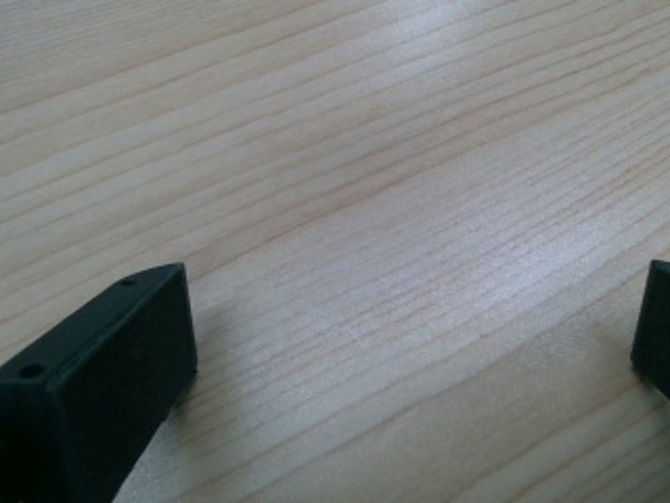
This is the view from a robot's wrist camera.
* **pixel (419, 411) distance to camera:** 9.1 cm
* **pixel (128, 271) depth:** 11.0 cm
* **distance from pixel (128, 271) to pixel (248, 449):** 5.0 cm
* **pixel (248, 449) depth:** 9.1 cm
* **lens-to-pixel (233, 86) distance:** 13.4 cm
